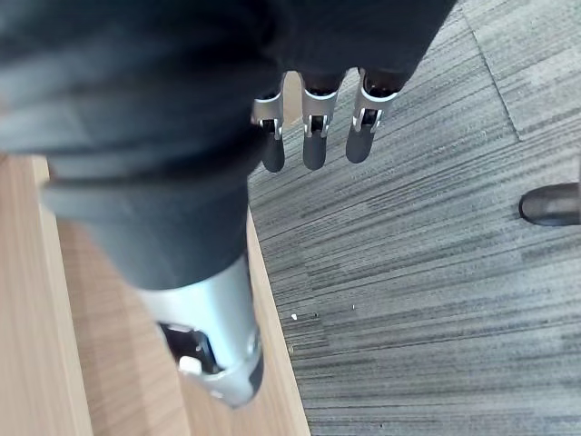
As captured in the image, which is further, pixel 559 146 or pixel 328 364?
pixel 328 364

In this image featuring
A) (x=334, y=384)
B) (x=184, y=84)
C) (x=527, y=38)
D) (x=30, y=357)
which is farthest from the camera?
(x=334, y=384)

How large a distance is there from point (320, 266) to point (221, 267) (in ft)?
2.013

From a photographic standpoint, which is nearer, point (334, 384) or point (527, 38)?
point (527, 38)

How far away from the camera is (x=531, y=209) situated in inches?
17.86

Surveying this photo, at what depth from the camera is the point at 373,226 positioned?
0.600 meters

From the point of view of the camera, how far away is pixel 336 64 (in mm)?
73

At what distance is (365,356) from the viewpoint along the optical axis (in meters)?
0.611

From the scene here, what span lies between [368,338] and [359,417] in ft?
0.601

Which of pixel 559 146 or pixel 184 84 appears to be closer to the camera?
pixel 184 84

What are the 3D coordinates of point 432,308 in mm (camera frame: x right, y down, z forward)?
(296, 157, 544)

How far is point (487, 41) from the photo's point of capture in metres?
0.494

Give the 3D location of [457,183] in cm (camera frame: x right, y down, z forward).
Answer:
(33.1, -8.4, 52.0)

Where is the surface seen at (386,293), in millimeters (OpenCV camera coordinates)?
(221, 139, 587)

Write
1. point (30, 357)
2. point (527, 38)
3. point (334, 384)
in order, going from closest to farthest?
1. point (30, 357)
2. point (527, 38)
3. point (334, 384)

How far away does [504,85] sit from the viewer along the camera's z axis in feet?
1.581

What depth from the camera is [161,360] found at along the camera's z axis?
2.583ft

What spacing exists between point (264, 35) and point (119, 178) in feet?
0.118

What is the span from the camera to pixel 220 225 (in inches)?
2.36

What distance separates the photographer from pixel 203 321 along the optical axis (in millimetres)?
73

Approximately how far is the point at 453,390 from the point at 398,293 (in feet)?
0.654

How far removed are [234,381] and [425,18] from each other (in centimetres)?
11.5

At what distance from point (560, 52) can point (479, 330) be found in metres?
0.492
